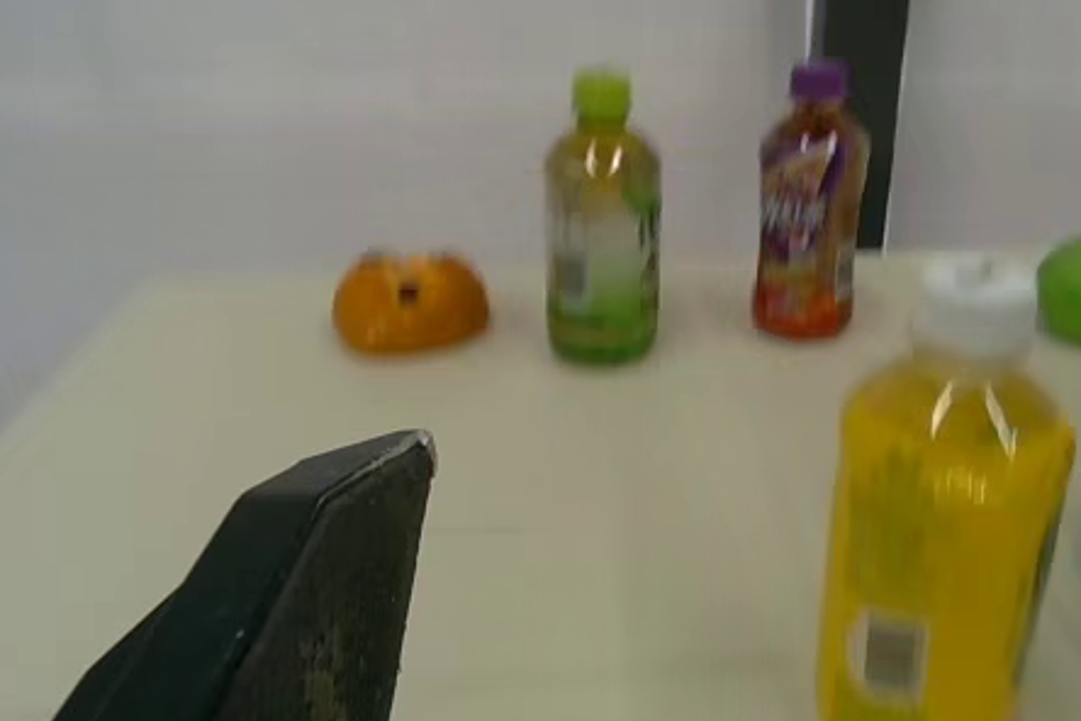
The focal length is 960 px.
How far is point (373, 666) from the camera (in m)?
0.081
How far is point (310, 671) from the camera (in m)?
0.069
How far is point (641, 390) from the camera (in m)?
0.509
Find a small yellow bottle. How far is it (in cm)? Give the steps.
Pixel: (941, 524)
Opposite edges: (836, 492), (1055, 541)
Span in pixels = √((1055 - 836)² + (541 - 492)²) = 224 px
Actual span ≈ 5.8 cm
Distance = focal length · actual span / span in pixels = 960 · 5.8 / 224 = 24.9 cm
